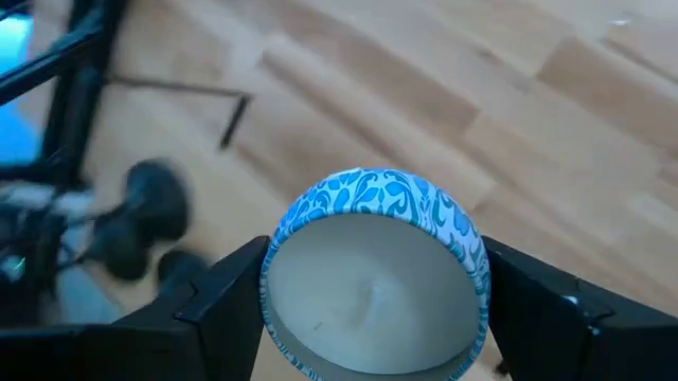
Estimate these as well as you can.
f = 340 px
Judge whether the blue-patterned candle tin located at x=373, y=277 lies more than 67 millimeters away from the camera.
yes
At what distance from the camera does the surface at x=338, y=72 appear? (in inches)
Depth: 13.7 inches.
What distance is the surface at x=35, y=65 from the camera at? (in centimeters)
Depth: 41.1 centimeters.
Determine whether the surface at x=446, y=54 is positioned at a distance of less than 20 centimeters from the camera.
no
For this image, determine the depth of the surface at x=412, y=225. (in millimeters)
It's roughly 82 millimeters from the lens.
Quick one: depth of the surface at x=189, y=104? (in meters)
Depth: 0.431 meters.
